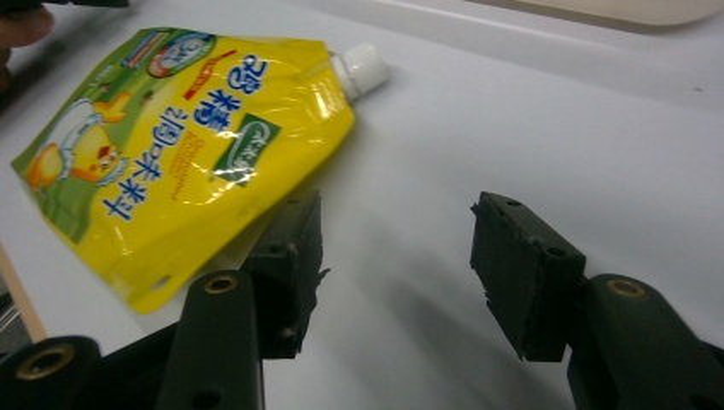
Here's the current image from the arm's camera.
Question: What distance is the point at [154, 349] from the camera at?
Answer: 65mm.

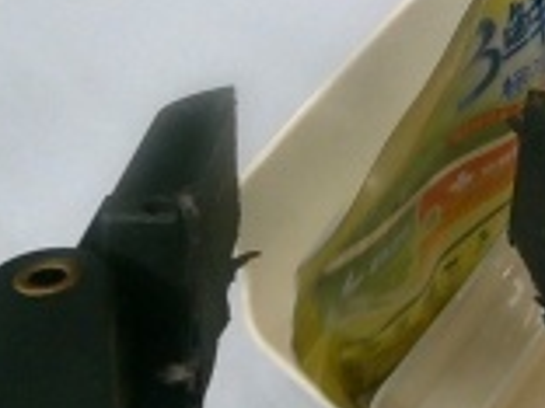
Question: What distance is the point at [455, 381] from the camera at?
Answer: 284mm.

